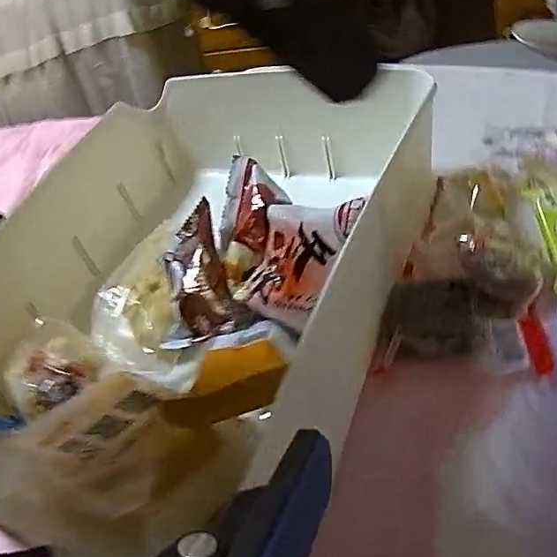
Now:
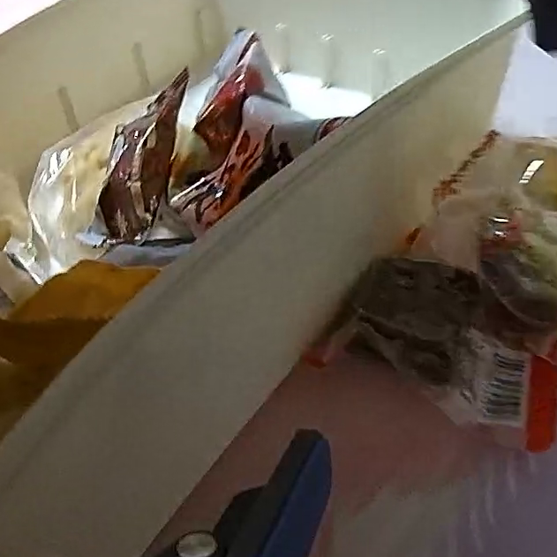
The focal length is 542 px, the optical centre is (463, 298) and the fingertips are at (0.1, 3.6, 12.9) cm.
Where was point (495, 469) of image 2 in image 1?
[523, 395]
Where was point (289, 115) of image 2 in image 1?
[305, 210]
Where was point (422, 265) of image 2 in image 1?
[426, 285]
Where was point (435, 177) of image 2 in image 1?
[418, 223]
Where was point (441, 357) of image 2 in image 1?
[463, 338]
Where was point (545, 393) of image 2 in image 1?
[536, 339]
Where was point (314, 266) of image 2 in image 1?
[366, 305]
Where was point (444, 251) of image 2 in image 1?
[439, 271]
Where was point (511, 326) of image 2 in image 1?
[498, 305]
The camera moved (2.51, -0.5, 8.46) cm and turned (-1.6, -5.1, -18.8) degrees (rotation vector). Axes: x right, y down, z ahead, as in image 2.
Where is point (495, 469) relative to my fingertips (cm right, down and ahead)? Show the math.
In image 1: (523, 395)
Lens distortion: small
With the camera's turn undone = (523, 395) rotated by (1.6, 5.1, 18.8) degrees = (539, 403)
Parallax in y = 403 − 469 = -66 px
Pixels from centre = 403 − 298 = 105 px
Depth = (focal length × move down − pixels from centre × move ahead) / parallax = (542 × (-0.5) − 105 × 8.46) / (-66) = (-271 − 888.3) / (-66) = -1159.3 / (-66) = 17.6 cm
Right of the camera ≈ 1.1 cm
Down from the camera ≈ 5.8 cm
From the fingertips = (right, down, depth) − fingertips = (1.1, 5.8, 17.6) − (0.1, 3.6, 12.9) = (1.0, 2.2, 4.7) cm
Would the fingertips close on that exact spot? no
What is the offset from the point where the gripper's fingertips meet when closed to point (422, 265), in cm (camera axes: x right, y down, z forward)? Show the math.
In image 1: (426, 285)
Lens distortion: small
With the camera's turn undone = (426, 285) rotated by (1.6, 5.1, 18.8) degrees = (482, 267)
Parallax in x = 482 − 422 = 60 px
Pixels from centre = 482 − 463 = 19 px
Depth = (focal length × move right − pixels from centre × move ahead) / parallax = (542 × 2.51 − 19 × 8.46) / 60 = (1360.42 − 160.74) / 60 = 1199.68 / 60 = 20.0 cm
Right of the camera = (x − centre x) × depth / focal length = (422 − 463) × 20.0 / 542 = -1.5 cm
Down from the camera = (y − centre y) × depth / focal length = (265 − 298) × 20.0 / 542 = -1.2 cm
From the fingertips = (right, down, depth) − fingertips = (-1.5, -1.2, 20.0) − (0.1, 3.6, 12.9) = (-1.6, -4.8, 7.1) cm
Would the fingertips close on that exact spot? no
